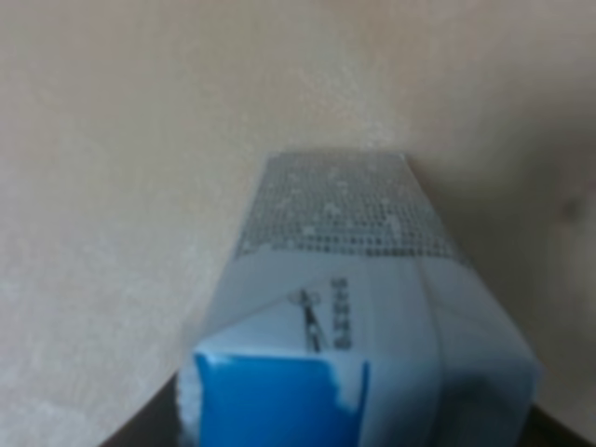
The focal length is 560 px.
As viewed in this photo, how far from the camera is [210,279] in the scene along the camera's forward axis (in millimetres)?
193

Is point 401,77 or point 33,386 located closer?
point 401,77

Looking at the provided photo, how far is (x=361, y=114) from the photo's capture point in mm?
174

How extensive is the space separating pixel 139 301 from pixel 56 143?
58mm

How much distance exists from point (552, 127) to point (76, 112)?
0.145 metres

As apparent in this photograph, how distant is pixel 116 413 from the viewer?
0.209m

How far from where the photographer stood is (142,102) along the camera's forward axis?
174 mm

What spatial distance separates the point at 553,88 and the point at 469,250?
2.15 inches

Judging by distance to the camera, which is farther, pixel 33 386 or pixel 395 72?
pixel 33 386

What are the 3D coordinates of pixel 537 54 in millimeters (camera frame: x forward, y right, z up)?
(170, 71, 49)

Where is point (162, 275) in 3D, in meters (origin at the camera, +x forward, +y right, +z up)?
(0.193, -0.046, -0.019)

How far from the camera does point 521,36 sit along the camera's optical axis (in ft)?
0.555

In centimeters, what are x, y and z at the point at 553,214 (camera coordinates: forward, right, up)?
(17.9, 8.0, 0.2)

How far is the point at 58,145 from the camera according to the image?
0.586 ft

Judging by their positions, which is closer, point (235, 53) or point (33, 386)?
point (235, 53)

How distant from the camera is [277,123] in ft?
0.577

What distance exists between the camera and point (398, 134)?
17.6 centimetres

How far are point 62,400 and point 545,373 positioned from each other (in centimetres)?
17.1

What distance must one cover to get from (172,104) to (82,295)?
0.242ft

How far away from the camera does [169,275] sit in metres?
0.193
